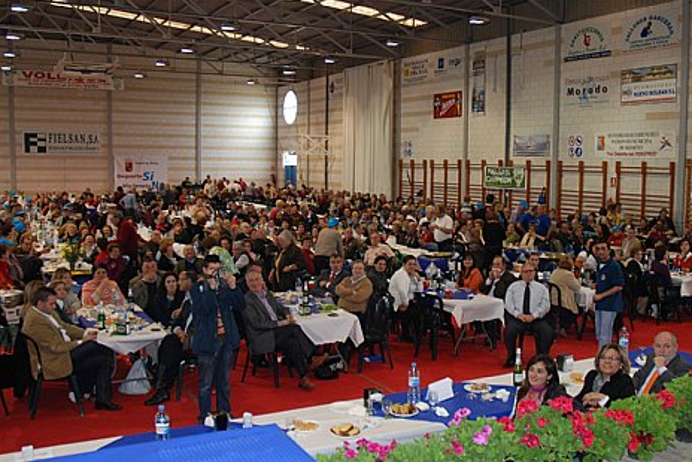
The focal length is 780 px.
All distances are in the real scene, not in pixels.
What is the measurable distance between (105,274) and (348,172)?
764 inches

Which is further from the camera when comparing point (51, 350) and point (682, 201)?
point (682, 201)

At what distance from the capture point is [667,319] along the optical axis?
36.5 ft

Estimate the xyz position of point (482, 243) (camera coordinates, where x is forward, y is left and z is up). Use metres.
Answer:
(13.08, -2.32, -0.22)

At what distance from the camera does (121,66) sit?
30.7 m

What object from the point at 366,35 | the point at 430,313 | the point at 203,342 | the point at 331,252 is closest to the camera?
the point at 203,342

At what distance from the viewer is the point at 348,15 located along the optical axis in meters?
23.0

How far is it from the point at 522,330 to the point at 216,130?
25.7m

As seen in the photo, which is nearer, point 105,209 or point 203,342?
point 203,342

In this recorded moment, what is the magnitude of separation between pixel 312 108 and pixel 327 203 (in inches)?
400

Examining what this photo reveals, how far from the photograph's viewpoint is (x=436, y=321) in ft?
30.4

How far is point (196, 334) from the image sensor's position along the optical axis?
6.81m

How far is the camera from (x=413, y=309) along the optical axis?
942 centimetres

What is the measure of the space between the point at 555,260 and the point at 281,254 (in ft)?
13.8

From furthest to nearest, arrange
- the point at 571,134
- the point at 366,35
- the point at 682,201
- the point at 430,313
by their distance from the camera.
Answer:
the point at 366,35, the point at 571,134, the point at 682,201, the point at 430,313

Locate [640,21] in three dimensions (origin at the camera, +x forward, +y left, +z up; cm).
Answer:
(1617, -629, 448)

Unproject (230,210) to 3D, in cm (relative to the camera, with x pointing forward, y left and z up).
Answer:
(1964, 288, 51)

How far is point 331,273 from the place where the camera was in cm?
1024

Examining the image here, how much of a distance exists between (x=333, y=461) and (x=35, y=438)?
414 cm

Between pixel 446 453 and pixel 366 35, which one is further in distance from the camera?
pixel 366 35

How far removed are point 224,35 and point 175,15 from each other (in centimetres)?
435

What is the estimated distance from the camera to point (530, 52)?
19.4m

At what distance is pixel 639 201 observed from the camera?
1656cm
